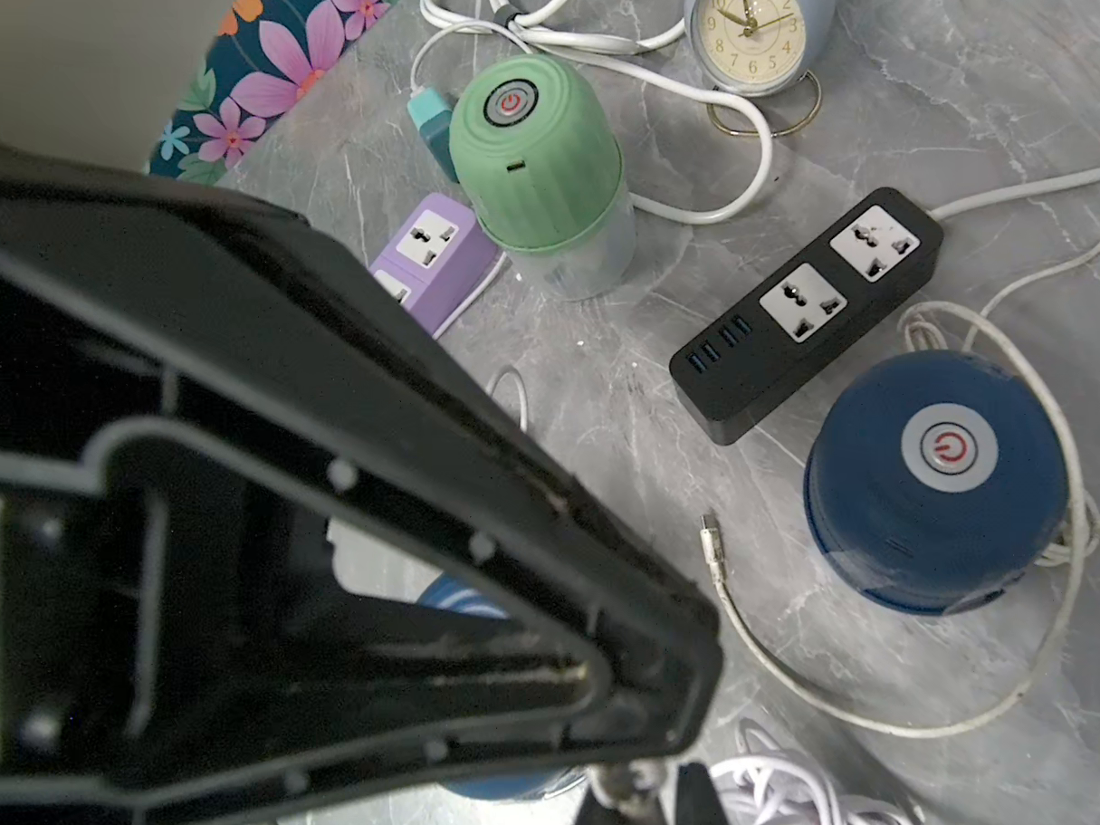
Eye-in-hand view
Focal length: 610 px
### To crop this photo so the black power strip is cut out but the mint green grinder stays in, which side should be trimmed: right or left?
right

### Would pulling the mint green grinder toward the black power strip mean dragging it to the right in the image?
yes

